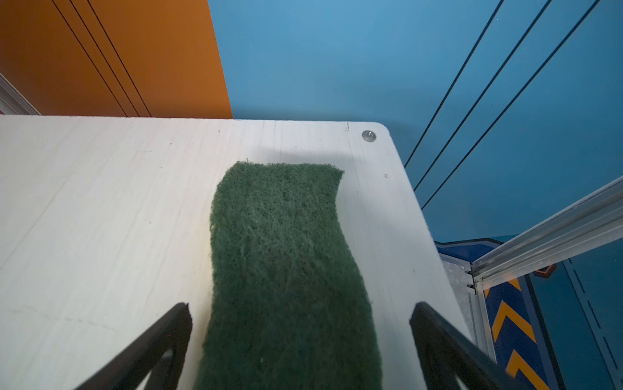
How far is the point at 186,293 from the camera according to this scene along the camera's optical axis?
0.11 meters

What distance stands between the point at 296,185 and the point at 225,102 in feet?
1.08

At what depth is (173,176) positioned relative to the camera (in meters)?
0.15

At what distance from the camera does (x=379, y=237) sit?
5.28 inches

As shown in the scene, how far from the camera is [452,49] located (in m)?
0.24

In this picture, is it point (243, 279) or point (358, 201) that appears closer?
point (243, 279)

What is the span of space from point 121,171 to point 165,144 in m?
0.03

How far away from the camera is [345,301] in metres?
0.09

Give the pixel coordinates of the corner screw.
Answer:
(368, 136)

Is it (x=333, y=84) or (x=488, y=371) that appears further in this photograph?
(x=333, y=84)

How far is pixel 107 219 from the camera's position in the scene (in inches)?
5.18

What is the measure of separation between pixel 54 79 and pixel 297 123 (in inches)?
24.28

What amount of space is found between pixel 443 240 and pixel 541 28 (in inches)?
15.39

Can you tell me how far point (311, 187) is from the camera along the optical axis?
0.12m

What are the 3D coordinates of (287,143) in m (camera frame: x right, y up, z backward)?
(-0.013, 0.034, -0.179)

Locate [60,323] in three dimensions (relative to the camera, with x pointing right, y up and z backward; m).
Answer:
(-0.112, -0.058, -0.100)

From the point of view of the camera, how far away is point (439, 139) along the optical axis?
1.068ft

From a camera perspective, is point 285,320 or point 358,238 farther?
point 358,238
